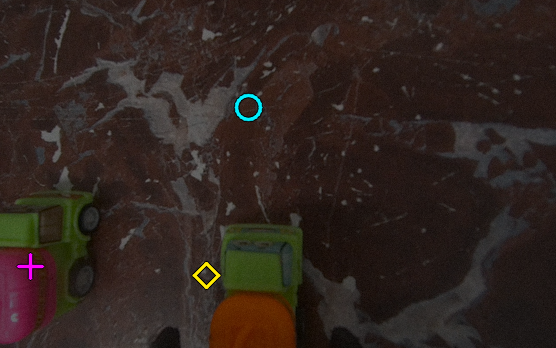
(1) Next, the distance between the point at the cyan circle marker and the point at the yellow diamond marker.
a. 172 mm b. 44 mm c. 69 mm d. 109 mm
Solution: c
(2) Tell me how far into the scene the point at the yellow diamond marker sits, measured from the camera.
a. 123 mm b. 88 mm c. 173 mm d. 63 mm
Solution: a
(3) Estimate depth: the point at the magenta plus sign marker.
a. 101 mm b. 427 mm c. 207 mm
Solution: a
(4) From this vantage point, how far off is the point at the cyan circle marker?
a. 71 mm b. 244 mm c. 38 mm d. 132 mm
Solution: d
